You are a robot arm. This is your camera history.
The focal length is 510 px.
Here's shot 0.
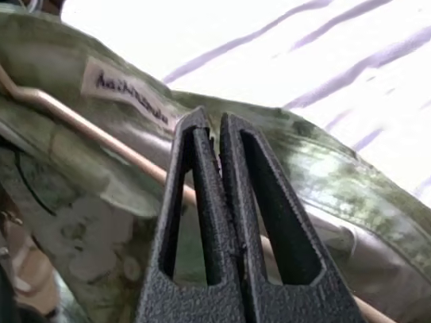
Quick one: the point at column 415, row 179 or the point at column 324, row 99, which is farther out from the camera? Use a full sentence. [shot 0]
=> As for the point at column 324, row 99 and the point at column 415, row 179, the farther away is the point at column 324, row 99.
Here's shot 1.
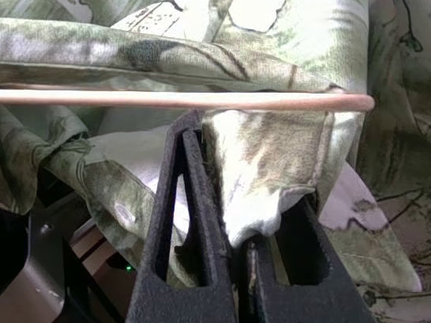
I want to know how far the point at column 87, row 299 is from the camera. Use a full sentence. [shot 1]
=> The camera sees the point at column 87, row 299 at a depth of 441mm.
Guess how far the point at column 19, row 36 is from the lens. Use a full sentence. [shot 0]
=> The camera sees the point at column 19, row 36 at a depth of 194mm.
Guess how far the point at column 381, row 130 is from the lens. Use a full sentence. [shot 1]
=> The point at column 381, row 130 has a depth from the camera of 217mm.
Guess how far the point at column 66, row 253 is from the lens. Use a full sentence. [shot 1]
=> From where the picture was taken, the point at column 66, row 253 is about 459mm away.
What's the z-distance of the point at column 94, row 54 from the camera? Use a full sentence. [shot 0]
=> From the lens, the point at column 94, row 54 is about 200mm away.
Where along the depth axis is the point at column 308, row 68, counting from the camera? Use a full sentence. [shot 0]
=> Measured from the camera, the point at column 308, row 68 is 445mm away.
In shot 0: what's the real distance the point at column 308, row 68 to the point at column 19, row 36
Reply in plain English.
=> Straight-line distance, the point at column 308, row 68 to the point at column 19, row 36: 297mm.
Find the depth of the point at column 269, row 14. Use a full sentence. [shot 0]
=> As far as I can tell, the point at column 269, row 14 is 512mm from the camera.
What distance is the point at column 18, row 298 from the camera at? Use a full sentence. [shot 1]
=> The point at column 18, row 298 lies at roughly 440mm from the camera.
